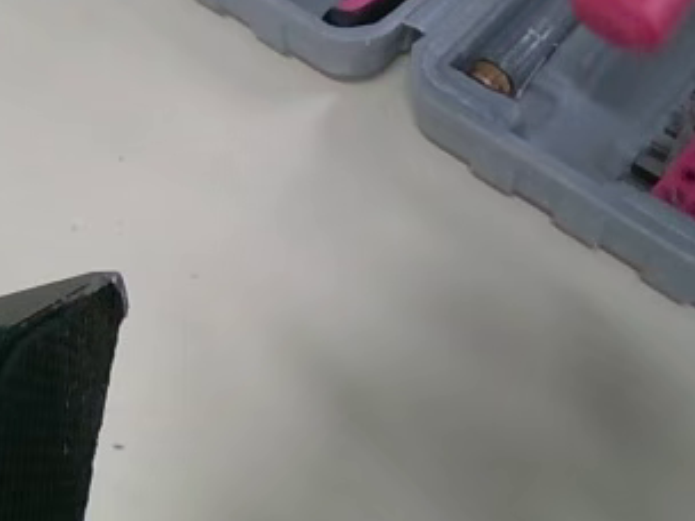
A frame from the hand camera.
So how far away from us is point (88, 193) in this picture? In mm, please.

233

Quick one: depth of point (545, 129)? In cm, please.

23.0

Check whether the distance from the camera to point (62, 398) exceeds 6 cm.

yes

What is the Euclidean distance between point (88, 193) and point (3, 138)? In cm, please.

3.2

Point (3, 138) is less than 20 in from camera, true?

yes

